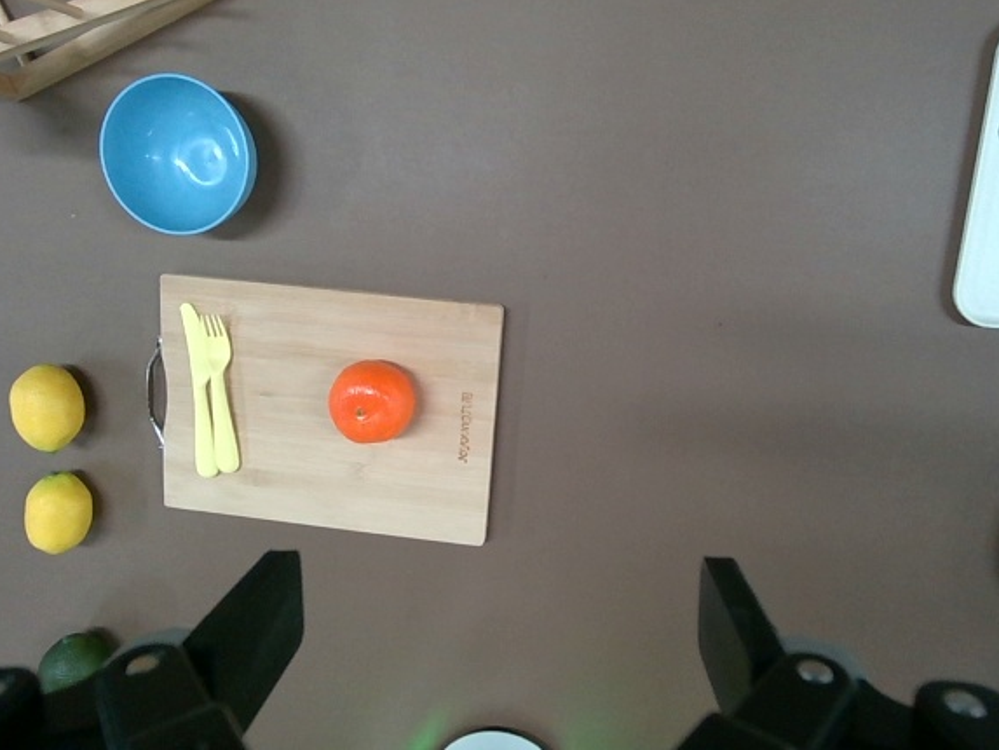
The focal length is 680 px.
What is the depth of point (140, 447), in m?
0.68
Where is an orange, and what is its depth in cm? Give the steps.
Position in the image: (373, 391)
Opposite edges: (328, 401), (415, 401)
Size in pixels = 415 - 328 = 87 px
True size ≈ 7.6 cm
Distance from the camera = focal length × true size / size in pixels = 680 × 7.6 / 87 = 59.4 cm
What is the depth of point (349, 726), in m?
0.72
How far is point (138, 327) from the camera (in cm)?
65.9
